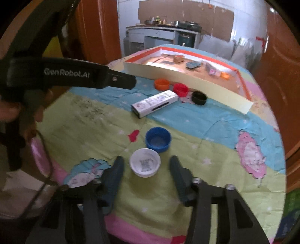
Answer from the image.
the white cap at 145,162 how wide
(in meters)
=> 0.032
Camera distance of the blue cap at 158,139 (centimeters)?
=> 14.3
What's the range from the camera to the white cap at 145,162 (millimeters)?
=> 124
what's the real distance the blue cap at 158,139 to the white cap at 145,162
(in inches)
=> 1.3
